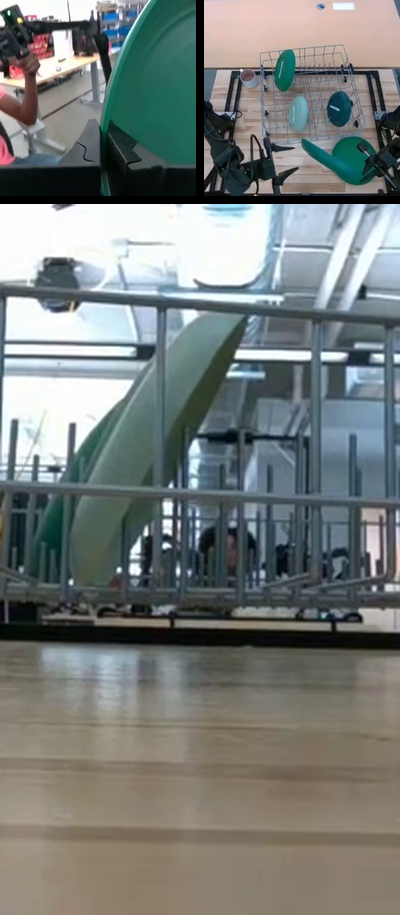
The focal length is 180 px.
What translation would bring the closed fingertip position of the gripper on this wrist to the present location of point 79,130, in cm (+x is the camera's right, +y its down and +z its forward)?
(-24.2, 38.8, 209.3)

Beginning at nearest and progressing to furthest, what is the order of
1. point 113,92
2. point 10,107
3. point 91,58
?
point 113,92, point 10,107, point 91,58

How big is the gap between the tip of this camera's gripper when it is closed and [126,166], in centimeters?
4.8

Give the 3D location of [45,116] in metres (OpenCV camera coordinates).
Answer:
(-0.787, 0.273, 2.583)

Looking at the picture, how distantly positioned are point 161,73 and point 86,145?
85mm

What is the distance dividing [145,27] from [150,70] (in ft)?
0.103

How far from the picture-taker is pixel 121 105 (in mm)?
121

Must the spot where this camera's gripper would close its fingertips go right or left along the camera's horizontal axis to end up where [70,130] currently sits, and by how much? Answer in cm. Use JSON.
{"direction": "left", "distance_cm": 35.9}

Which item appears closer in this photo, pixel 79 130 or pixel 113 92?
pixel 113 92

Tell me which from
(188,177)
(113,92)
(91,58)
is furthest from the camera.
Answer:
(91,58)

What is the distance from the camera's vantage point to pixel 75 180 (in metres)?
0.035

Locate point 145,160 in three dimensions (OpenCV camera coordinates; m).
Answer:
(0.016, 0.022, 0.062)

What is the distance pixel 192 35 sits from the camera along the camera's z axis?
0.130 metres

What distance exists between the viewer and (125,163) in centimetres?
6.3

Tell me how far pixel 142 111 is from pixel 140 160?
0.073 m

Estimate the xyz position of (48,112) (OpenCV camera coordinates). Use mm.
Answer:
(-762, 222, 2671)

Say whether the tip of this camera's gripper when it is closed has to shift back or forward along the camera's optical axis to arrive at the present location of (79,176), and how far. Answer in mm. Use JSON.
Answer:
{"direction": "back", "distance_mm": 75}

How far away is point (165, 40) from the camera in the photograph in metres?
0.124

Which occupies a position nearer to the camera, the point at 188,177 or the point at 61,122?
the point at 188,177

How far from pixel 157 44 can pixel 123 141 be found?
7.7cm

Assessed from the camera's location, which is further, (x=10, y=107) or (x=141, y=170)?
(x=10, y=107)

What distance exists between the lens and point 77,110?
2.710m

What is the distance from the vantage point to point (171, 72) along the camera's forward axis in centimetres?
13.2

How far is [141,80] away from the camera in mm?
126

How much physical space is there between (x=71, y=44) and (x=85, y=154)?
2.261 metres

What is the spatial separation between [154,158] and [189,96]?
3.75 inches

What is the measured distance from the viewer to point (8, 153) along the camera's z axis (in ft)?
2.600
